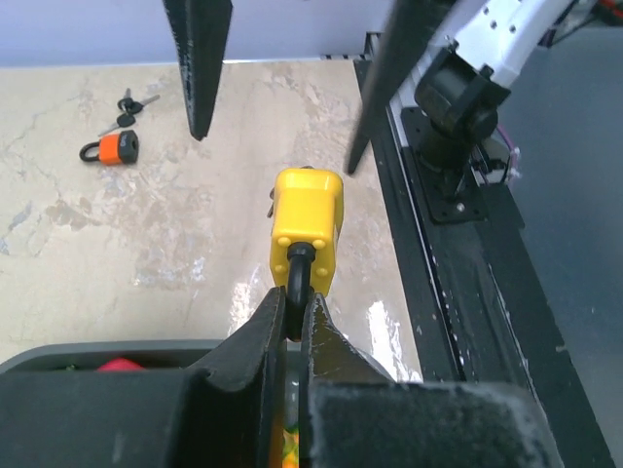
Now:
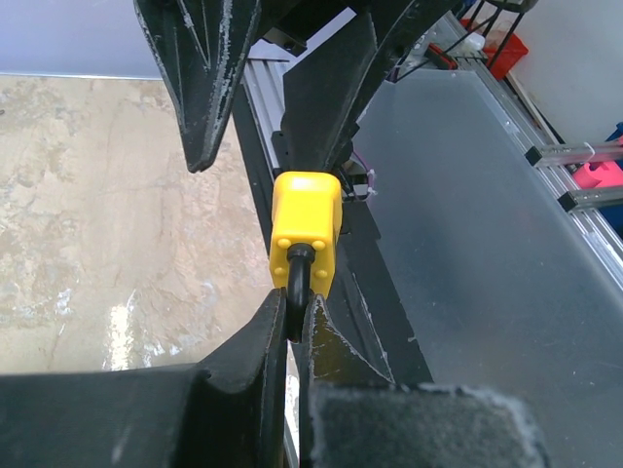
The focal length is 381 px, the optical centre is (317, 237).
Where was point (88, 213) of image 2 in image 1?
[221, 187]
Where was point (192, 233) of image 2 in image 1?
hidden
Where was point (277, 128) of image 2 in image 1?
[411, 103]
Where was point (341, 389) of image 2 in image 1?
on the gripper
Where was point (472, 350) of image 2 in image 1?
out of view
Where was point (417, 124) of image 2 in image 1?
[576, 95]
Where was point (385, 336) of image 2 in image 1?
[527, 342]
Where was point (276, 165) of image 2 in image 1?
[405, 143]
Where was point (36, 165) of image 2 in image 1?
[181, 143]
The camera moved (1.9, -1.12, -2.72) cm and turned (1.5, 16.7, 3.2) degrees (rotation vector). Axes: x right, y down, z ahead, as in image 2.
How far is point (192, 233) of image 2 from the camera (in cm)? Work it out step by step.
In image 1: hidden, so can't triangulate
Depth: about 47.6 cm
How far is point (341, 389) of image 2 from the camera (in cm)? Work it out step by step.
In image 1: it moves with the camera, so can't triangulate
Depth: about 3.3 cm
